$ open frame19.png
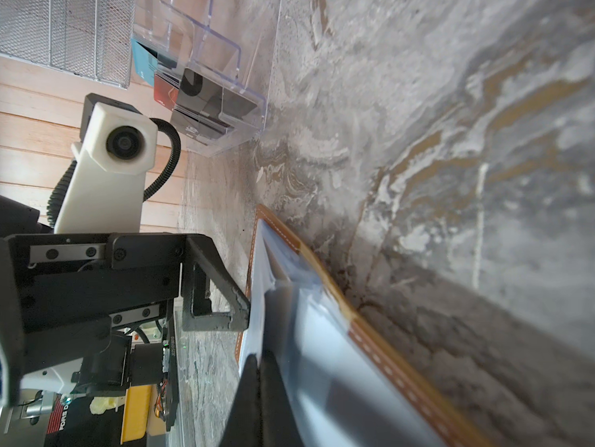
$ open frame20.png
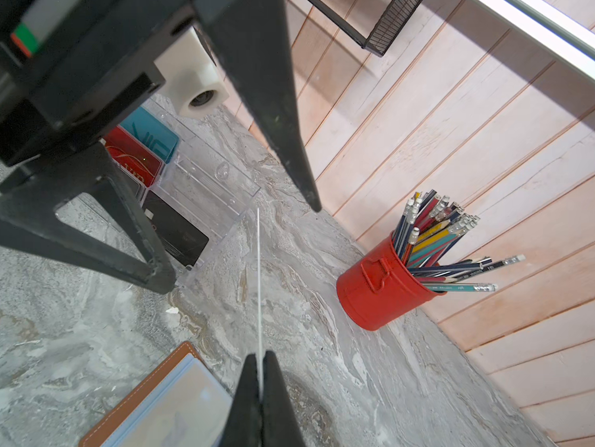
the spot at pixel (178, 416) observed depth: 21.5 cm
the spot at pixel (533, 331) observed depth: 52.2 cm
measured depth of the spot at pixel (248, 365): 8.4 cm
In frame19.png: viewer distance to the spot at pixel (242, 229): 20.3 cm
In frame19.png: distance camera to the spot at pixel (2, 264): 9.6 cm
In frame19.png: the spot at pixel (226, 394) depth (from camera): 20.1 cm
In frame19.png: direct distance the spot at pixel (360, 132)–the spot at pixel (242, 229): 12.6 cm
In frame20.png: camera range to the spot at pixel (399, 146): 51.6 cm
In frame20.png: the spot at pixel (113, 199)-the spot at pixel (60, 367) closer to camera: The spot at pixel (113, 199)
